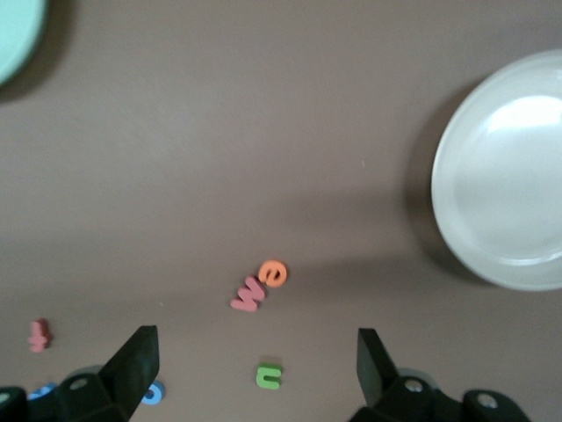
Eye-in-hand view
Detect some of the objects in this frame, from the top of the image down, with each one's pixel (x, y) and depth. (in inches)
- white plate: [497, 174]; 12.0 in
- orange foam letter: [273, 273]; 12.8 in
- pink foam letter: [249, 297]; 12.9 in

